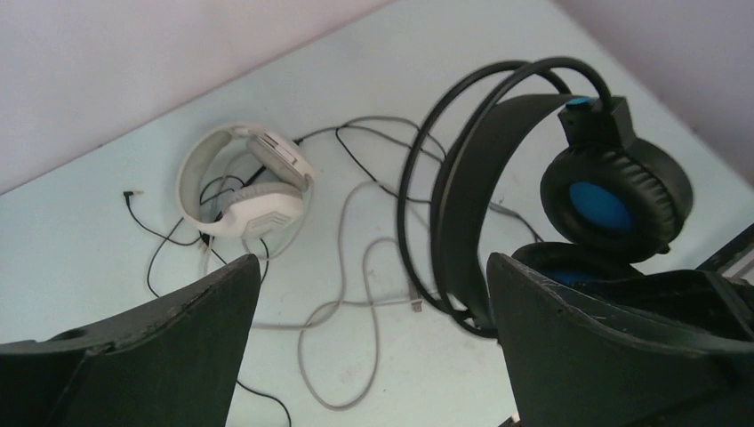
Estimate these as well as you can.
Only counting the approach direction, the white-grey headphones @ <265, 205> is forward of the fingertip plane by 25.4 cm.
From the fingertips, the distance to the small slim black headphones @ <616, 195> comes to 19.8 cm.
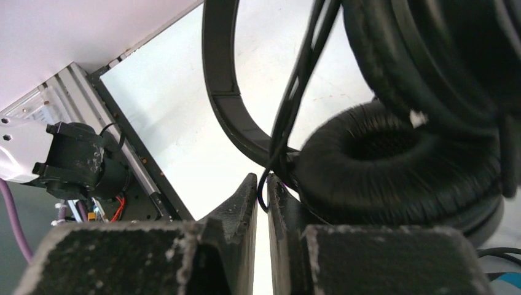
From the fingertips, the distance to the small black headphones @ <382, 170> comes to 7.3 cm.
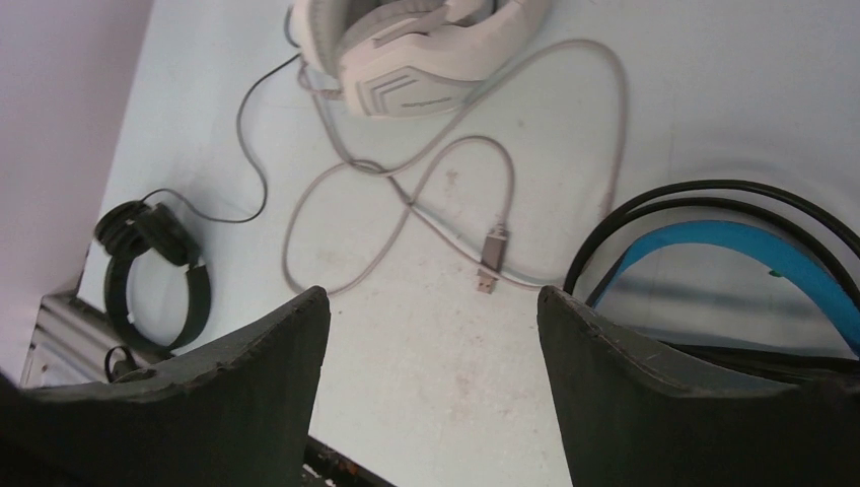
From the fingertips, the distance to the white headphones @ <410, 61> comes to 21.0 cm.
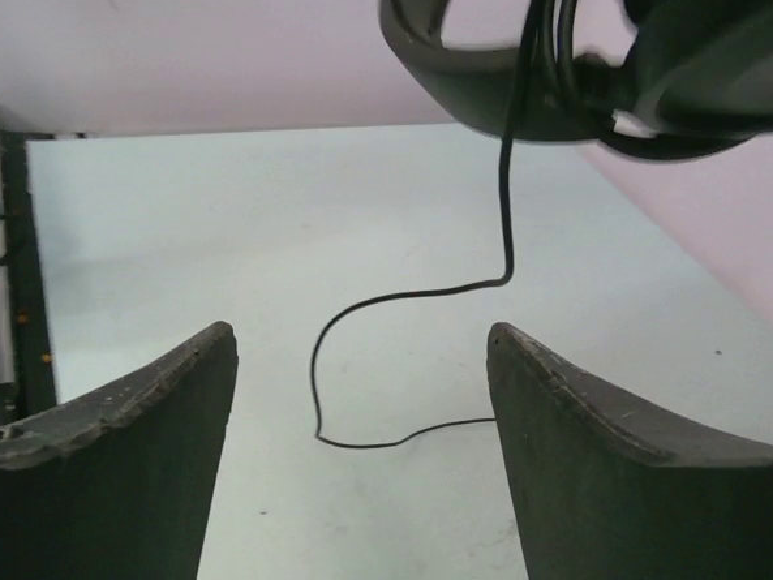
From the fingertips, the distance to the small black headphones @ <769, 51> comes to 10.7 cm.
